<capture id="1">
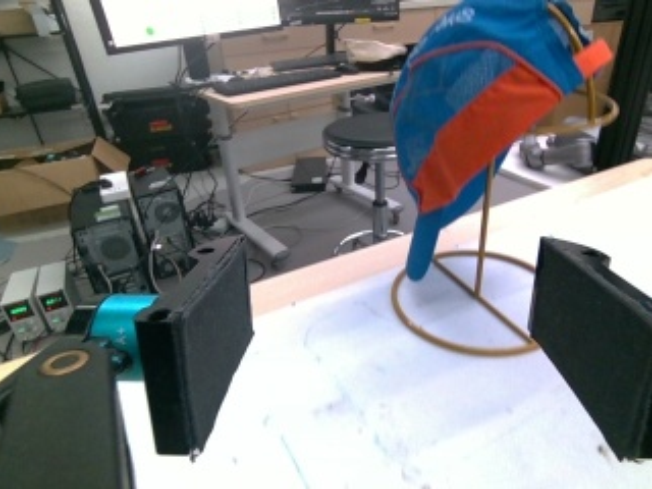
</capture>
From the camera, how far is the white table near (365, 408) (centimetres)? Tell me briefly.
The depth is 31.3 centimeters.
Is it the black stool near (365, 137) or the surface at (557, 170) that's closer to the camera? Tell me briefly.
Going with the black stool near (365, 137).
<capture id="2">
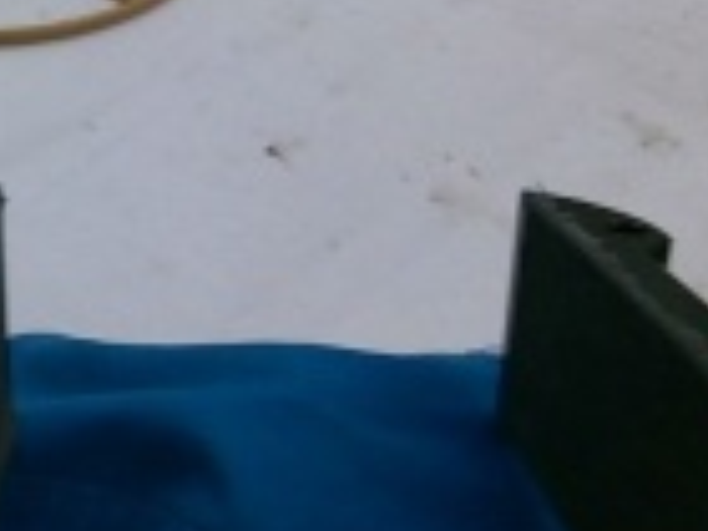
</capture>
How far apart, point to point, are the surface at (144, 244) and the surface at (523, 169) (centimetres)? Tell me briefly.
11.7 centimeters
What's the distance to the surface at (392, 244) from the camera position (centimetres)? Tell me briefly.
30.8 centimeters from the camera.
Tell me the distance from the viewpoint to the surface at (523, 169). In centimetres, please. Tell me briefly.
About 34.0 centimeters.
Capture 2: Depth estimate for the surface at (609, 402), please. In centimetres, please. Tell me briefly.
Estimated at 9.3 centimeters.
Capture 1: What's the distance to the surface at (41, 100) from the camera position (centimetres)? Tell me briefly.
That's 238.3 centimeters.
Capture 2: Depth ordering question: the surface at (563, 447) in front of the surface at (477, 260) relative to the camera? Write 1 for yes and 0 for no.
1
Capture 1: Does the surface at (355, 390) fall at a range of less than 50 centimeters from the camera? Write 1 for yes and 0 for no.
1
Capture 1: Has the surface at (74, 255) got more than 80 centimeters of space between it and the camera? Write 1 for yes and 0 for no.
1
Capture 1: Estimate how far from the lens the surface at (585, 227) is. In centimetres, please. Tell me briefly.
That's 51.0 centimeters.
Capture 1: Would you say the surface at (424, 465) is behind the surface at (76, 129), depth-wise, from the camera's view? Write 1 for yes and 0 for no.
0
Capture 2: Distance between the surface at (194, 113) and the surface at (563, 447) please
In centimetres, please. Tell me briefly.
roughly 26.0 centimeters
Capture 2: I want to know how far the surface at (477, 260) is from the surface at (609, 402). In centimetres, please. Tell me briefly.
It's about 21.5 centimeters.
